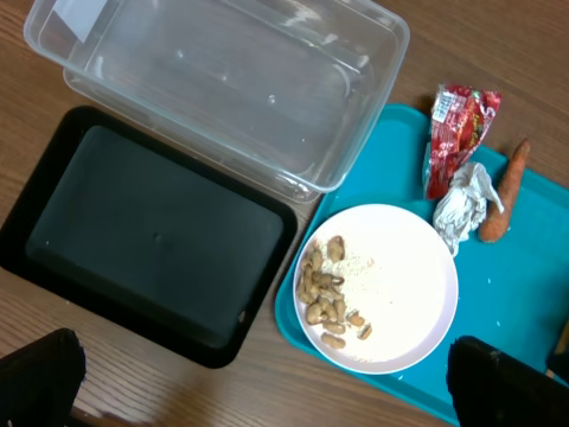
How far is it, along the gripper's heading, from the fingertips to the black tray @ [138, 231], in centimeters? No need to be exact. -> 31 cm or so.
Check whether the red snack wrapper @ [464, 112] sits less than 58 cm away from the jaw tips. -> Yes.
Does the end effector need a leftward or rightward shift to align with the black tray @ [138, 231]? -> That's left.
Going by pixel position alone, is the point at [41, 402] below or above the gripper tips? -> The point at [41, 402] appears below the gripper tips in the 2D image.
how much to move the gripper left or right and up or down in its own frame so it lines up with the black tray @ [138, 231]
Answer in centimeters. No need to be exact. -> Move the gripper 14 cm left and 13 cm down.
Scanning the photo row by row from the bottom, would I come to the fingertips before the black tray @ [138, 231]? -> Yes.
